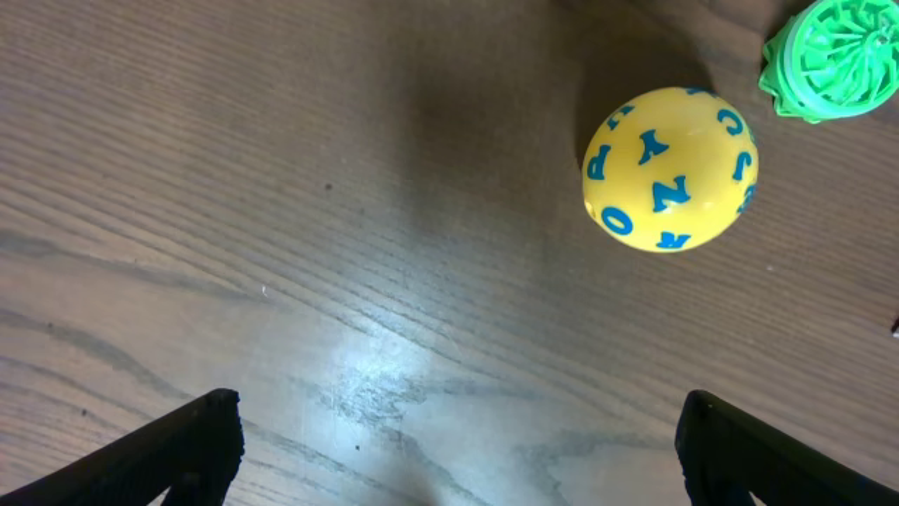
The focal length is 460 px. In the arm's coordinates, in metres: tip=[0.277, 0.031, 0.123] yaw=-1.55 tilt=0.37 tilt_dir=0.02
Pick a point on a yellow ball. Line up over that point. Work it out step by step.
Yellow ball: at (669, 170)
Going straight down, the gripper lands at: (450, 297)
Gap right in the picture ≈ 0.077 m
Gap up in the picture ≈ 0.058 m
Picture right, in the arm's axes = (cos(yaw), sin(yaw)) = (cos(-1.55), sin(-1.55)) = (0.021, -1.000)
Picture up, in the arm's axes = (-sin(yaw), cos(yaw)) = (1.000, 0.021)
Move = gap right × picture right + gap up × picture up = 0.077 × (0.021, -1.000) + 0.058 × (1.000, 0.021) = (0.060, -0.076) m
Goal = tip + move = (0.277, 0.031) + (0.060, -0.076) = (0.337, -0.045) m
Length of the move = √(0.060² + (-0.076)²) = 0.097 m
Lined up before the move (within 0.02 m)? 0.097 ≥ 0.02, so no
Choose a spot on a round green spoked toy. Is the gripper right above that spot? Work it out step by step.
Round green spoked toy: at (832, 54)
Going straight down, the gripper lands at: (450, 297)
Gap right in the picture ≈ 0.161 m
Gap up in the picture ≈ 0.113 m
Picture right, in the arm's axes = (cos(yaw), sin(yaw)) = (cos(-1.55), sin(-1.55)) = (0.021, -1.000)
Picture up, in the arm's axes = (-sin(yaw), cos(yaw)) = (1.000, 0.021)
Move = gap right × picture right + gap up × picture up = 0.161 × (0.021, -1.000) + 0.113 × (1.000, 0.021) = (0.116, -0.159) m
Goal = tip + move = (0.277, 0.031) + (0.116, -0.159) = (0.393, -0.128) m
Length of the move = √(0.116² + (-0.159)²) = 0.197 m
Lined up (within 0.02 m)? 0.197 ≥ 0.02, so no
